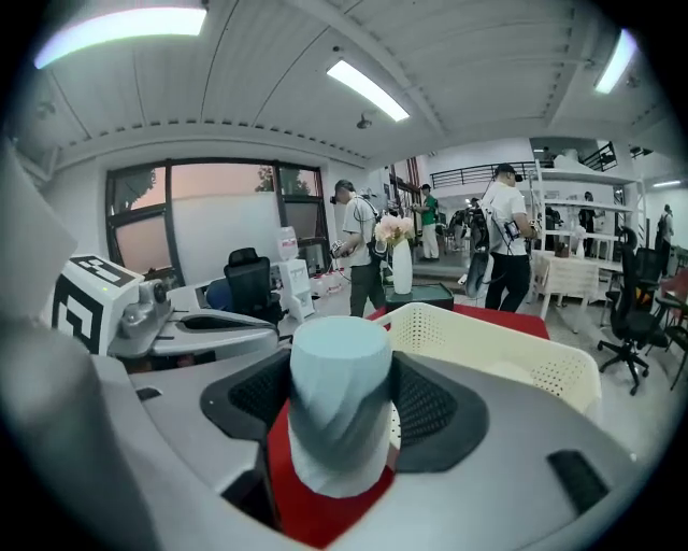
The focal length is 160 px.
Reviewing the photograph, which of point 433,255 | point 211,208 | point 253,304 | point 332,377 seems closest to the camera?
point 332,377

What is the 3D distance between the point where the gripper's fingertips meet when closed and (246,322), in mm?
95

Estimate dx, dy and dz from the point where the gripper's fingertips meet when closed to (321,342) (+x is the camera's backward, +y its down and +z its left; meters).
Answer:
(0.029, -0.018, 0.004)

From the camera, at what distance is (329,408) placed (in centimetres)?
6.5

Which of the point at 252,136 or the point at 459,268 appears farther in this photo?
the point at 459,268

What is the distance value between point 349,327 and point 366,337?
0.039 ft

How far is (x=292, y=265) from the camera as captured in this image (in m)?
2.15

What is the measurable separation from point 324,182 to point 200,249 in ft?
8.06

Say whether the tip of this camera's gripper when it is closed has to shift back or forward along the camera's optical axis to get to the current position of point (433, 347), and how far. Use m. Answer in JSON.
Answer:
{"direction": "forward", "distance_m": 0.212}

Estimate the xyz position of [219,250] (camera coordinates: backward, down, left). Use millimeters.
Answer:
(-2052, -338, 1829)

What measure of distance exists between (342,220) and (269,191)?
1.39 m

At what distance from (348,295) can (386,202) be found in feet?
7.41

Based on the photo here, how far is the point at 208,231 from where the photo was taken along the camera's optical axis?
1910 mm

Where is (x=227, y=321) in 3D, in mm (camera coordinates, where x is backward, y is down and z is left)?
(-136, 47, 114)

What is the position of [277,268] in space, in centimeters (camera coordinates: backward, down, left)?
(-266.5, -7.9, 112.5)

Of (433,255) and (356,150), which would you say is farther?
(433,255)

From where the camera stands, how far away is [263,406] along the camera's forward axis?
0.201 feet

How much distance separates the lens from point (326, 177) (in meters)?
2.88

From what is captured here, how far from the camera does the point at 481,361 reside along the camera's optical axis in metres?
0.23

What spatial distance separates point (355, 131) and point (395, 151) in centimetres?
110.8

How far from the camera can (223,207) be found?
2.02 metres

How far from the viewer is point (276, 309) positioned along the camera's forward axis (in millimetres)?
1571

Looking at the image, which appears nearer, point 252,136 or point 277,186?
point 252,136

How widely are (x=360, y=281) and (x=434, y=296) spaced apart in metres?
0.92

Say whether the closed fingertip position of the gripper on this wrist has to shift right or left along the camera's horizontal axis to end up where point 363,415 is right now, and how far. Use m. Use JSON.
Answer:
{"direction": "right", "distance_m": 0.017}

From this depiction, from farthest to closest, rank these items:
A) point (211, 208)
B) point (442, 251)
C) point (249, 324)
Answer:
point (442, 251)
point (211, 208)
point (249, 324)

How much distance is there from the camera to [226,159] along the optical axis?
6.319 ft
